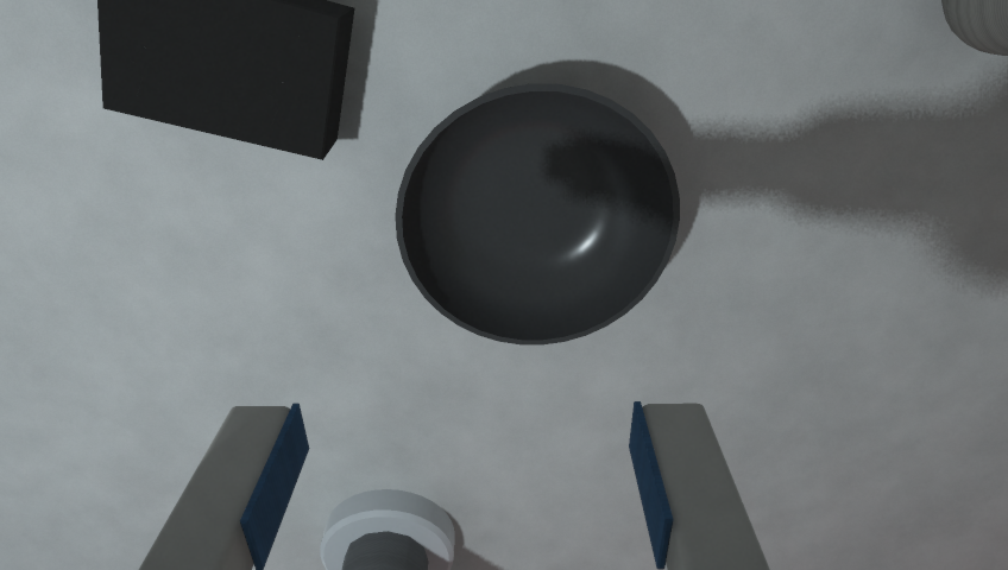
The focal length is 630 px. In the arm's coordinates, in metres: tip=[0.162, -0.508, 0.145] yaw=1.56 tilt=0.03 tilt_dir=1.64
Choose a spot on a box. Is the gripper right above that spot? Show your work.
Box: pixel (230, 67)
Where the gripper would land: (477, 157)
Error right in the image ≈ -0.098 m
Error up in the image ≈ 0.049 m
Image right, in the arm's axes = (cos(yaw), sin(yaw)) = (cos(1.56), sin(1.56)) = (0.011, 1.000)
Image up, in the arm's axes = (-sin(yaw), cos(yaw)) = (-1.000, 0.011)
Move = error right * image right + error up * image up = -0.098 * (0.011, 1.000) + 0.049 * (-1.000, 0.011) = (-0.050, -0.097) m
Goal = tip + move = (0.162, -0.508) + (-0.050, -0.097) = (0.112, -0.605) m
Distance to move = sqrt((-0.050)^2 + (-0.097)^2) = 0.109 m
Lined up (within 0.02 m)? 0.109 >= 0.02, so no
